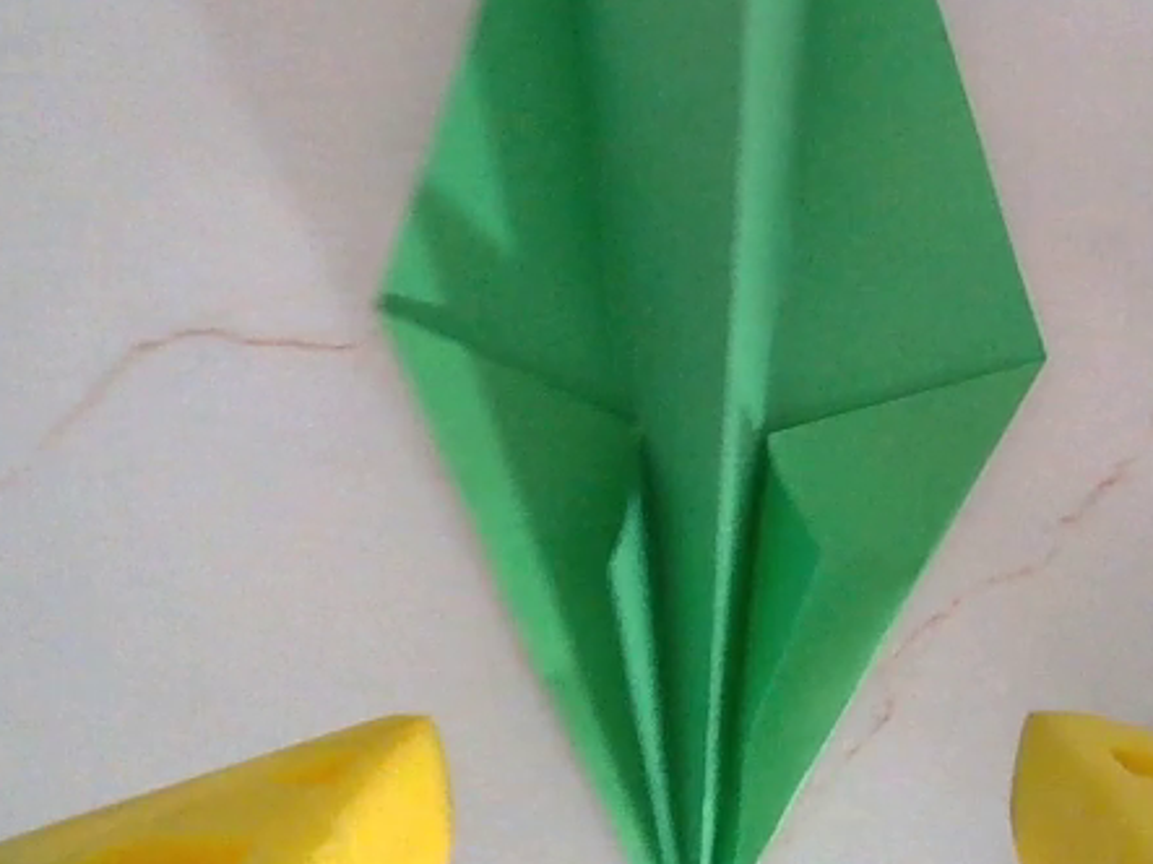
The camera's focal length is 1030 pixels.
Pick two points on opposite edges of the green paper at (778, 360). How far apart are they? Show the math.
Physical size ≈ 11.4 cm
Edge pixels: (449, 463), (1021, 285)
Size in pixels = √((1021 - 449)² + (463 - 285)²) = 599 px
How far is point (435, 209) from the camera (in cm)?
16.8
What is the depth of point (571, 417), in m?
0.176
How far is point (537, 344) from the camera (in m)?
0.176
